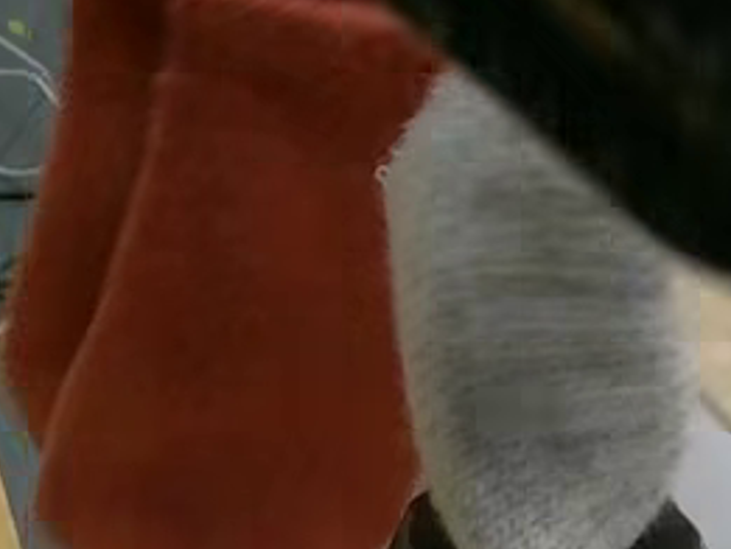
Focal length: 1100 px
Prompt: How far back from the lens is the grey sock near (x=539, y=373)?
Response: 65 mm

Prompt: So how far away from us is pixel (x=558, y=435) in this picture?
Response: 65 mm

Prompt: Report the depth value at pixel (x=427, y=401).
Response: 66 mm

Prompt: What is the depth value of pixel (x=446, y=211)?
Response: 64 mm

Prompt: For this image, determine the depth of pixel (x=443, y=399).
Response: 66 mm

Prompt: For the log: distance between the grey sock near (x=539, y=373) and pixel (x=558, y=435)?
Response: 4 mm

